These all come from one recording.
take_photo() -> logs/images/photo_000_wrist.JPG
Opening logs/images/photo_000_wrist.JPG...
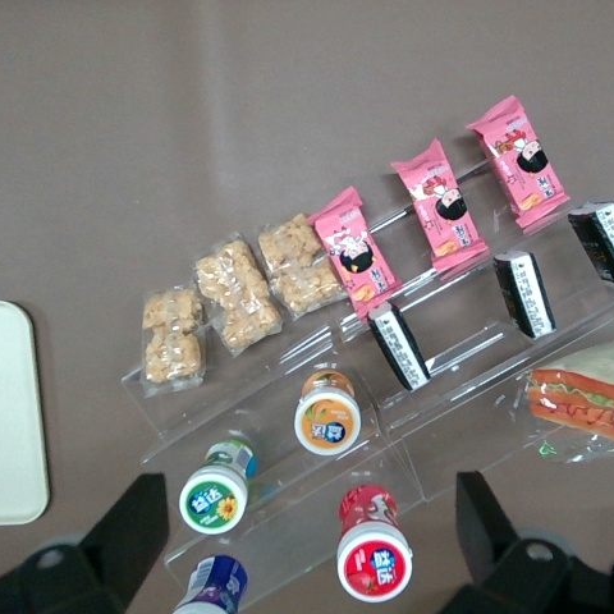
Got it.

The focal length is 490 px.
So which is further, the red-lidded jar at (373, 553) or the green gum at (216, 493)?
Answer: The green gum.
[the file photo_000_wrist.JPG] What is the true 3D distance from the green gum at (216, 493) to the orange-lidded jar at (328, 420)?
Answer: ~11.3 centimeters.
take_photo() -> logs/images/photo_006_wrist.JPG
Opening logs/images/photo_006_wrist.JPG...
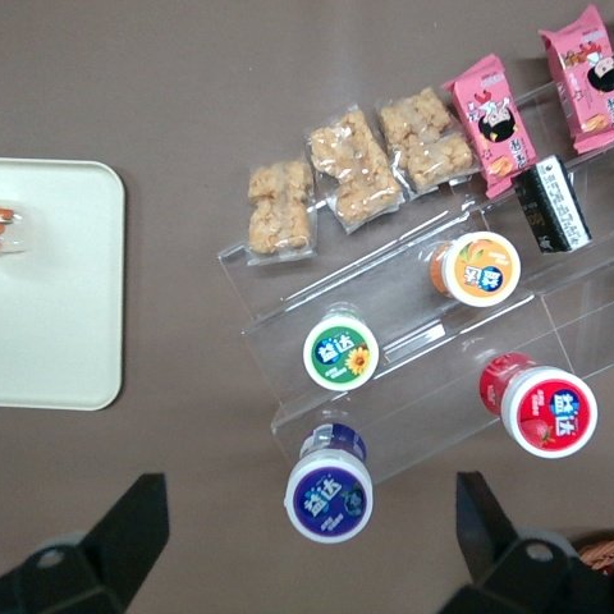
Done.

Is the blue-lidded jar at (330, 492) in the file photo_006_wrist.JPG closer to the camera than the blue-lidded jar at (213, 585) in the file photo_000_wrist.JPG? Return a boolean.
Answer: True
